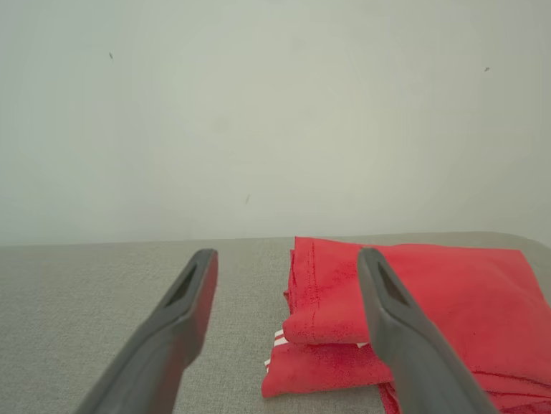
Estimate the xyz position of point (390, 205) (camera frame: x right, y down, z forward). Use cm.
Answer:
(19.9, -0.2, 60.0)

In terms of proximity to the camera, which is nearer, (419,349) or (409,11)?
(419,349)

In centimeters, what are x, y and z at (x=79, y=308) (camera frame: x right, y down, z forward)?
(-19.1, 9.9, 35.0)

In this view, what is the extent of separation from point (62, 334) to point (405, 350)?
1.117 ft

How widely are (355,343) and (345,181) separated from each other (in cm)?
39.0

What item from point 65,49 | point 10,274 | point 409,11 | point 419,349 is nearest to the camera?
point 419,349

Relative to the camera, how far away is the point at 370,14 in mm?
491

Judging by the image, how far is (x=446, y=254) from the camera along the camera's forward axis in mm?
276

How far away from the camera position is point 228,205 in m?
0.627

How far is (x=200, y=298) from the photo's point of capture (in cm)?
9.2

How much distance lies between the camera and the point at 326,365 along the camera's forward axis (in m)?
0.230

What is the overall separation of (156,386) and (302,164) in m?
0.532

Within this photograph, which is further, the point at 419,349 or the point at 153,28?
the point at 153,28

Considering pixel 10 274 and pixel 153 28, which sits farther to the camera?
pixel 153 28

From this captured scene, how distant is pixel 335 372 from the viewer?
0.227m

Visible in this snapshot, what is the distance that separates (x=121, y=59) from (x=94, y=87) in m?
0.065

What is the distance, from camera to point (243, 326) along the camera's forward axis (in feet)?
1.011

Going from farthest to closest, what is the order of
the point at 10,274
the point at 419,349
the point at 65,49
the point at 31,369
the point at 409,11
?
1. the point at 65,49
2. the point at 409,11
3. the point at 10,274
4. the point at 31,369
5. the point at 419,349

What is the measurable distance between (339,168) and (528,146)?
304 millimetres

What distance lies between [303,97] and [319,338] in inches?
16.08

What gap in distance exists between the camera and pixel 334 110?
547 mm

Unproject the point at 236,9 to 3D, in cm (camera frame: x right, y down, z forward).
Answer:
(-5.4, -27.5, 50.4)

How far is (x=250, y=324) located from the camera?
31.1cm
